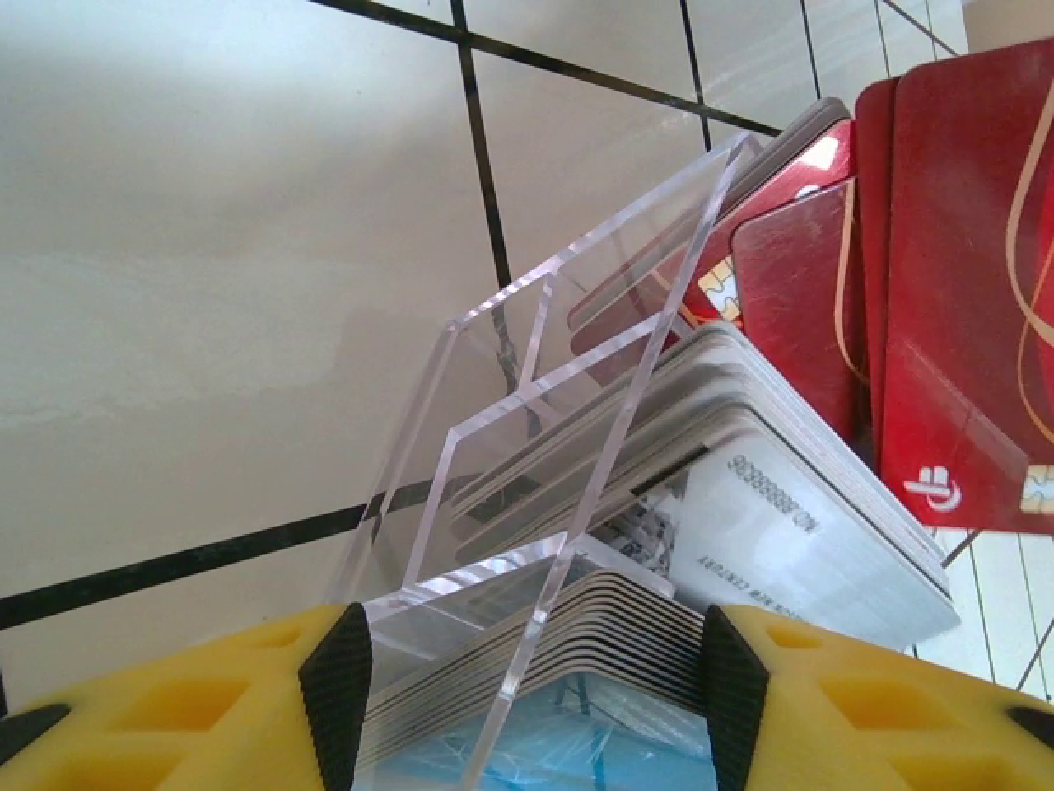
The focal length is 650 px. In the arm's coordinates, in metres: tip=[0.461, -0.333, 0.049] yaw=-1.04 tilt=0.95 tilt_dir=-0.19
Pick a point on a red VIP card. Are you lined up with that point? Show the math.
Red VIP card: at (967, 424)
Spot straight below the gripper: (533, 636)
Offset right in the image ≈ 0.061 m
Offset up in the image ≈ 0.033 m
Image right, in the arm's axes = (cos(yaw), sin(yaw)) = (cos(-1.04), sin(-1.04)) = (0.506, -0.862)
Image up, in the arm's axes = (-sin(yaw), cos(yaw)) = (0.862, 0.506)
Move = offset right * image right + offset up * image up = 0.061 * (0.506, -0.862) + 0.033 * (0.862, 0.506) = (0.059, -0.036) m
Target = tip + move = (0.461, -0.333) + (0.059, -0.036) = (0.520, -0.369) m
Length of the move = sqrt(0.059^2 + (-0.036)^2) = 0.069 m
Lined up (within 0.02 m)? 0.069 >= 0.02, so no
